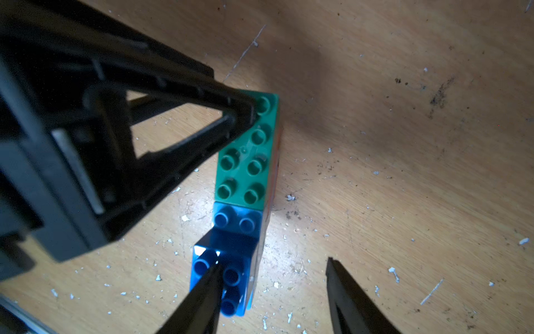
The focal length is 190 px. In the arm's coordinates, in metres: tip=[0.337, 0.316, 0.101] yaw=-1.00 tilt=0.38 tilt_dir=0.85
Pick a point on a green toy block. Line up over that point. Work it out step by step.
Green toy block: pixel (245, 173)
Going straight down, the gripper lands at: (279, 210)
Offset right in the image ≈ -0.016 m
Offset up in the image ≈ 0.045 m
Image right, in the arm's axes = (cos(yaw), sin(yaw)) = (cos(-1.00), sin(-1.00)) = (0.540, -0.841)
Image up, in the arm's axes = (-sin(yaw), cos(yaw)) = (0.841, 0.540)
Move = offset right * image right + offset up * image up = -0.016 * (0.540, -0.841) + 0.045 * (0.841, 0.540) = (0.029, 0.038) m
New position = tip + move = (0.337, 0.316) + (0.029, 0.038) = (0.366, 0.354) m
Distance to move = sqrt(0.029^2 + 0.038^2) = 0.048 m
Lined up already (within 0.02 m)? 0.048 >= 0.02, so no
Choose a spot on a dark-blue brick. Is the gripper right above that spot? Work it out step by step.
Dark-blue brick: pixel (237, 245)
Going straight down, the gripper lands at: (279, 210)
Offset right in the image ≈ -0.018 m
Offset up in the image ≈ 0.009 m (measured parallel to the ground, though from here the point appears below the landing spot)
Image right, in the arm's axes = (cos(yaw), sin(yaw)) = (cos(-1.00), sin(-1.00)) = (0.540, -0.841)
Image up, in the arm's axes = (-sin(yaw), cos(yaw)) = (0.841, 0.540)
Move = offset right * image right + offset up * image up = -0.018 * (0.540, -0.841) + 0.009 * (0.841, 0.540) = (-0.002, 0.020) m
New position = tip + move = (0.337, 0.316) + (-0.002, 0.020) = (0.335, 0.336) m
Distance to move = sqrt((-0.002)^2 + 0.020^2) = 0.02010 m
Lined up (within 0.02 m)? 0.02010 >= 0.02, so no
